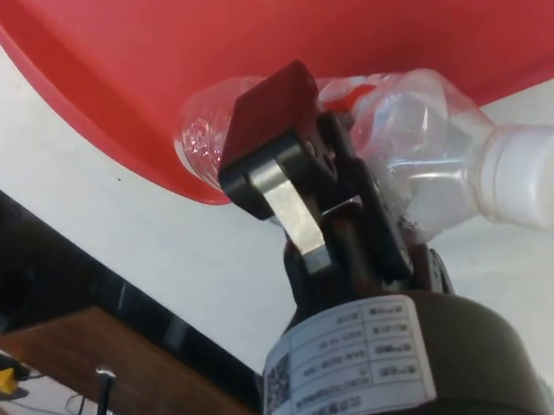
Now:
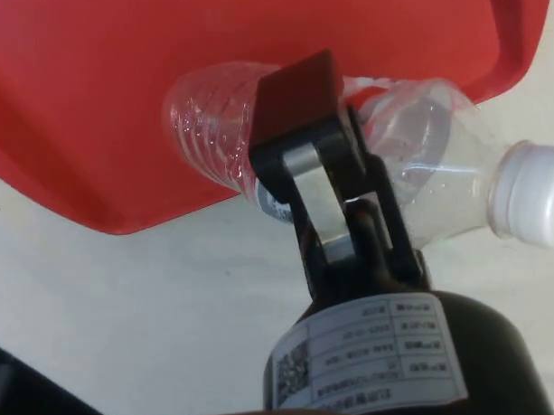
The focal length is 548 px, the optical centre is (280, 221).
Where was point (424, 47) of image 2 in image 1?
[501, 9]
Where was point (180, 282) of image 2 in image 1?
[279, 251]
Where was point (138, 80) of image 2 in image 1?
[210, 66]
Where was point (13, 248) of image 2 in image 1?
[136, 214]
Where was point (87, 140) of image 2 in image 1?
[176, 122]
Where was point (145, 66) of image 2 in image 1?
[213, 52]
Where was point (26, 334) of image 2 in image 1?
[160, 286]
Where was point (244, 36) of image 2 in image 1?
[300, 15]
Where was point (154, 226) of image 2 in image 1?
hidden
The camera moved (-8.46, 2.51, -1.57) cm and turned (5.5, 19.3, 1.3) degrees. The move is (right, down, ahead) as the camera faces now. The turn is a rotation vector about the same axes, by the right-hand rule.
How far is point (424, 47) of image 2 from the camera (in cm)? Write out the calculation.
In image 1: (501, 9)
Lens distortion: small
Corrected for the turn = (501, 9) rotated by (-5.5, -19.3, -1.3) degrees = (298, 78)
Disparity in x = 298 − 424 = -126 px
Pixels from centre = 298 − 280 = 18 px
Depth = (focal length × move right − pixels from centre × move ahead) / disparity = (548 × (-8.46) − 18 × (-1.57)) / (-126) = (-4636.08 − (-28.26)) / (-126) = -4607.82 / (-126) = 36.6 cm
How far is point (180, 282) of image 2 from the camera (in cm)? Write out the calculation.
In image 1: (279, 251)
Lens distortion: small
Corrected for the turn = (279, 251) rotated by (-5.5, -19.3, -1.3) degrees = (87, 310)
Disparity in x = 87 − 180 = -93 px
Pixels from centre = 87 − 280 = -193 px
Depth = (focal length × move right − pixels from centre × move ahead) / disparity = (548 × (-8.46) − (-193) × (-1.57)) / (-93) = (-4636.08 − 303.01) / (-93) = -4939.09 / (-93) = 53.1 cm
